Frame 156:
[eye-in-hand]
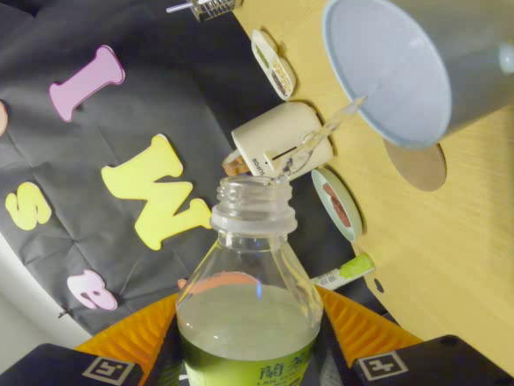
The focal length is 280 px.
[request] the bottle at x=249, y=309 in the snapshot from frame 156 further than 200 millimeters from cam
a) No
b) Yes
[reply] a
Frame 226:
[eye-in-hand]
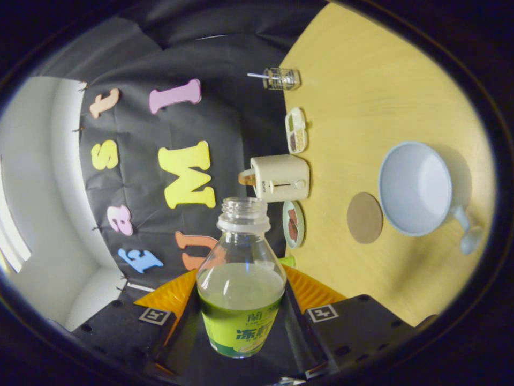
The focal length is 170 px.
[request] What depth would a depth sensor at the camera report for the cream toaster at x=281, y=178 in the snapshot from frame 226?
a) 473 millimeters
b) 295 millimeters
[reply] a
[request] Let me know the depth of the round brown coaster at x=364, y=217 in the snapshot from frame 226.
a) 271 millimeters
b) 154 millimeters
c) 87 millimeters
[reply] a
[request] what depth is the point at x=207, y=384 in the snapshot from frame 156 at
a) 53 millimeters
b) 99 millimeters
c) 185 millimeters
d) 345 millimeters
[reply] b
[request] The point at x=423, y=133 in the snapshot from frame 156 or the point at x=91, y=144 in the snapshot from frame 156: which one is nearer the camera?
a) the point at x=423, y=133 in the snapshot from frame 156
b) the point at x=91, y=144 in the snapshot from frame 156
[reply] a
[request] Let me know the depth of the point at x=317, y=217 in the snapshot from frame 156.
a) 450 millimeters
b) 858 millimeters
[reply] b
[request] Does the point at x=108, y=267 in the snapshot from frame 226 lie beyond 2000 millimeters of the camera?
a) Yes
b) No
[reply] b
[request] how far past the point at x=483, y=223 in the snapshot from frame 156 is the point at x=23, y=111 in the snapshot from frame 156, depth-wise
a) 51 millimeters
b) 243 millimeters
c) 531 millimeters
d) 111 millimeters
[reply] c
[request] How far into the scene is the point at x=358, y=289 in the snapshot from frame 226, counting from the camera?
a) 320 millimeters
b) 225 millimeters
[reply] b
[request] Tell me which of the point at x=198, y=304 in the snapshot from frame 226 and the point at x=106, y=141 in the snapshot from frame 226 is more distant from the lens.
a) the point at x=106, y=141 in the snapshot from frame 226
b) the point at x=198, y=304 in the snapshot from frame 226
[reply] a
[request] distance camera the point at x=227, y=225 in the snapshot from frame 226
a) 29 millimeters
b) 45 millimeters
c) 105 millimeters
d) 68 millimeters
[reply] c
